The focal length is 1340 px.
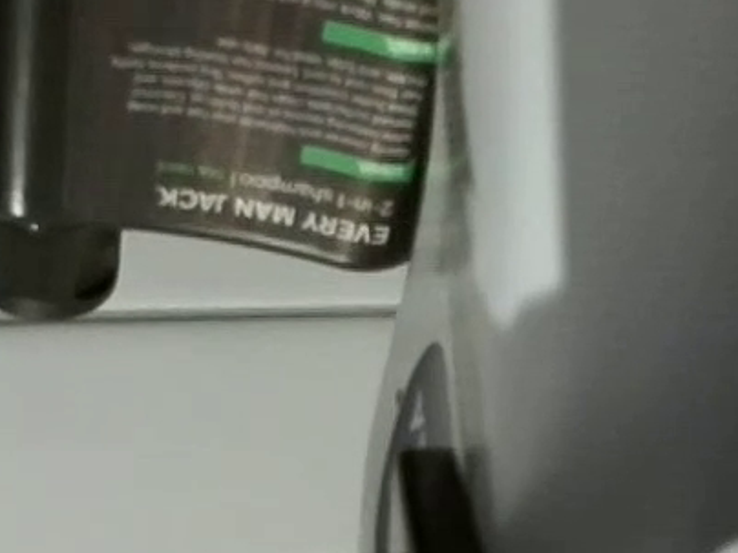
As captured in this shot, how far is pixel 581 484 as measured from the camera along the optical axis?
138 millimetres

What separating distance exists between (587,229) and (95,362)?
0.161m

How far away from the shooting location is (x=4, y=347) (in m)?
0.260

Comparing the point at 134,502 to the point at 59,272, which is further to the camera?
the point at 134,502

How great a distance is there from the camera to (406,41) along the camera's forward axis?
0.546 feet

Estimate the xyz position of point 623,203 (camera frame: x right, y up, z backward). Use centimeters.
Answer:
(2.3, 0.6, -12.5)

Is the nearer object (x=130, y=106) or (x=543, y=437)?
(x=543, y=437)

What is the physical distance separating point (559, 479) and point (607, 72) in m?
0.043

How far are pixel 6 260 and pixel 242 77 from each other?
5.4cm

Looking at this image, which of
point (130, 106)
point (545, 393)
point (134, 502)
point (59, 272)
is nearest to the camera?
point (545, 393)

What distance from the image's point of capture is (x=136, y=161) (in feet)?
0.597

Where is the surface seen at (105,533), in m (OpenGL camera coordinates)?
(-0.058, -0.057, -0.290)

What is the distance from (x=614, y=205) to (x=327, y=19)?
0.182ft

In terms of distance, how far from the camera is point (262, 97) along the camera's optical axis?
0.174m

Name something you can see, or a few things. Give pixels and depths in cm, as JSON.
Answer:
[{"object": "large white bottle", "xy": [711, 154], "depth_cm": 12.0}, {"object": "dark shampoo bottle", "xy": [201, 41], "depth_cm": 17.1}]

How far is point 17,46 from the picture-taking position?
0.179 meters

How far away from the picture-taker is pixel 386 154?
0.175 meters

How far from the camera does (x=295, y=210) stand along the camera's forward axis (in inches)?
7.13
